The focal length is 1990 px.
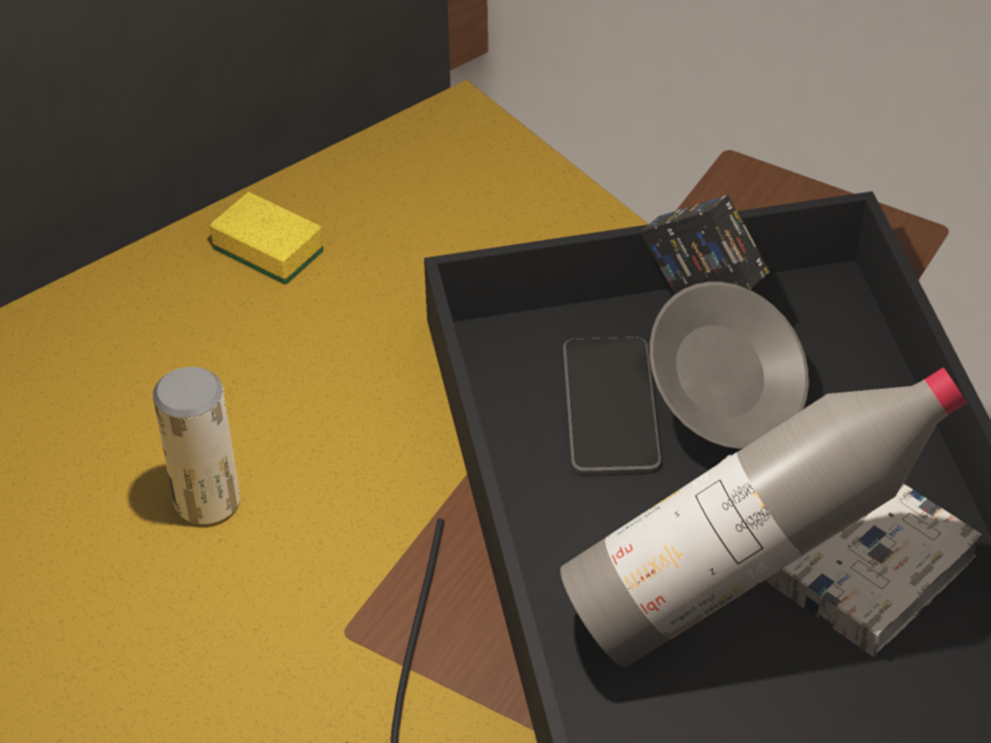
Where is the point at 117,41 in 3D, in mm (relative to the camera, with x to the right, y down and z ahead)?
(-329, -287, 1732)

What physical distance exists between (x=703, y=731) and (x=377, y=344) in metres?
0.474

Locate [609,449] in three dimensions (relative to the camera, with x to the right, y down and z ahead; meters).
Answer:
(0.093, 0.064, 1.625)

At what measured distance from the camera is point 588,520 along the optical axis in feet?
5.197

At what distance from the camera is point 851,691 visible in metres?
1.468

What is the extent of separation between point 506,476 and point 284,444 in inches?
7.42

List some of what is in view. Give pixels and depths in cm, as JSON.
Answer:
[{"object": "box", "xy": [705, 246], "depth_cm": 164.8}, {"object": "sponge", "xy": [266, 237], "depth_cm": 177.9}]

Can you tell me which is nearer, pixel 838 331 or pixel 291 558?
pixel 291 558

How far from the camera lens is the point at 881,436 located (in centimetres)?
139.1

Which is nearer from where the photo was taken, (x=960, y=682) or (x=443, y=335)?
(x=960, y=682)

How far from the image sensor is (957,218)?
10.112ft

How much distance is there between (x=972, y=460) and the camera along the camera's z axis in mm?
1582

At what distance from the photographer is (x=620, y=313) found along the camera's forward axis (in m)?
1.746

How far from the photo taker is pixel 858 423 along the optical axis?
139.3 centimetres

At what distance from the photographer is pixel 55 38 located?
1.688m

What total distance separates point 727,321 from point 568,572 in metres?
0.301

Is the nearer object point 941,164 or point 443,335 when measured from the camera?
point 443,335

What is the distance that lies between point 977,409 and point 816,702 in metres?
0.277
